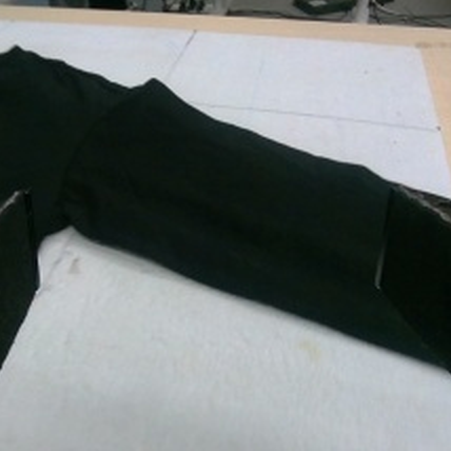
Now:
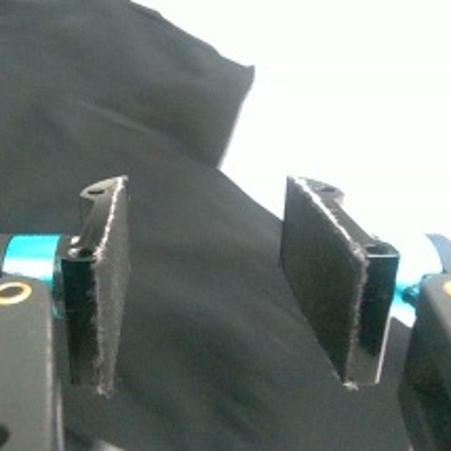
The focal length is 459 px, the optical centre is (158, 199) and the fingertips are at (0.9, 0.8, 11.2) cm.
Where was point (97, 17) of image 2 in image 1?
[16, 70]
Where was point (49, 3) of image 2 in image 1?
out of view
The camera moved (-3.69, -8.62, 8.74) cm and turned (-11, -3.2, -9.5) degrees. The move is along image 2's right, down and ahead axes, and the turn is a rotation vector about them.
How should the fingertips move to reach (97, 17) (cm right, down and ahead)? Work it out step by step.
Match in image 1: (16, 70)
Lens distortion: small
Without the rotation = (16, 70) rotated by (11, 3.2, 9.5) degrees = (65, -50)
Shift in y = -50 - 17 = -67 px
Pixels from centre = -50 - 199 = -249 px
Depth = (focal length * move down - pixels from centre * move ahead) / shift = (459 * (-8.62) - (-249) * 8.74) / (-67) = (-3956.58 - (-2176.26)) / (-67) = -1780.32 / (-67) = 26.6 cm
Right of the camera = (x - centre x) * depth / focal length = (97 - 158) * 26.6 / 459 = -3.5 cm
Down from the camera = (y - centre y) * depth / focal length = (17 - 199) * 26.6 / 459 = -10.5 cm
Offset = (right, down, depth) - fingertips = (-3.5, -10.5, 26.6) - (0.9, 0.8, 11.2) = (-4.4, -11.3, 15.4) cm
Between the fingers? no
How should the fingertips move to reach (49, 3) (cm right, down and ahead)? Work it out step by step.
Match in image 1: out of view, so can't triangulate
Depth by eye: about 26.9 cm
Right of the camera = (x - centre x) * depth / focal length = (49 - 158) * 26.9 / 459 = -6.4 cm
Down from the camera = (y - centre y) * depth / focal length = (3 - 199) * 26.9 / 459 = -11.5 cm
Offset = (right, down, depth) - fingertips = (-6.4, -11.5, 26.9) - (0.9, 0.8, 11.2) = (-7.3, -12.3, 15.7) cm
Between the fingers? no
